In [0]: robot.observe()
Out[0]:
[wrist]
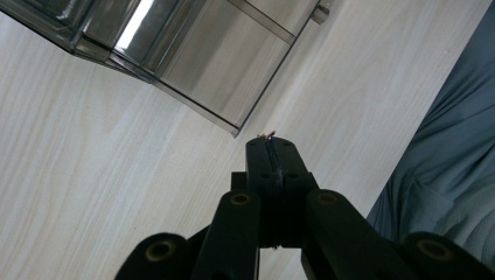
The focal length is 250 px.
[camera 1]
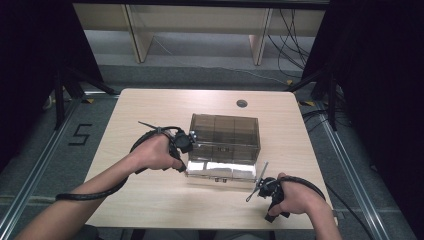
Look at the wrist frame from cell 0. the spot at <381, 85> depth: 8.7 inches.
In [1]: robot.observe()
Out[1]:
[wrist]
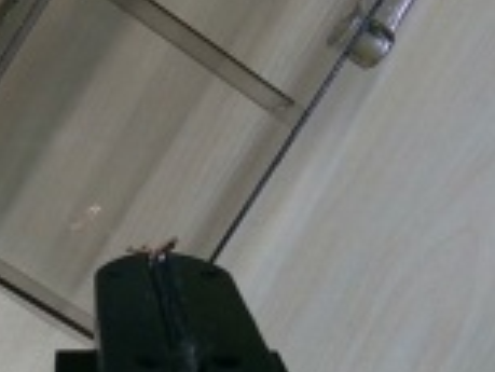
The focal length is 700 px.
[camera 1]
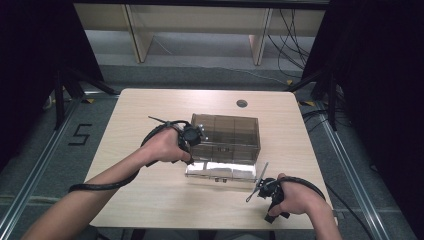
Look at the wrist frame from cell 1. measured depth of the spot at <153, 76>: 8.6 inches.
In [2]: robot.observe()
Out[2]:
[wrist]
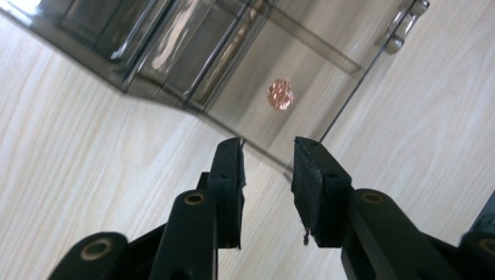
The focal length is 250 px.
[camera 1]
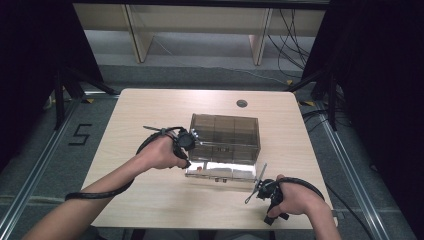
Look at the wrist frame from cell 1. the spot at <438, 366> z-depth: 9.3 inches.
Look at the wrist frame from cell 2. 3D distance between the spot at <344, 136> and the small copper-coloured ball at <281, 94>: 2.3 inches.
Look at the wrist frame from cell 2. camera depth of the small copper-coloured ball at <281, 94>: 7.8 inches.
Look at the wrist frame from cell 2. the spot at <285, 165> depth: 7.9 inches.
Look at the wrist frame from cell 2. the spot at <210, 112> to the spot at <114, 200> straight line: 4.3 inches.
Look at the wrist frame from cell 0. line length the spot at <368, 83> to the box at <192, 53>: 6.1 inches.
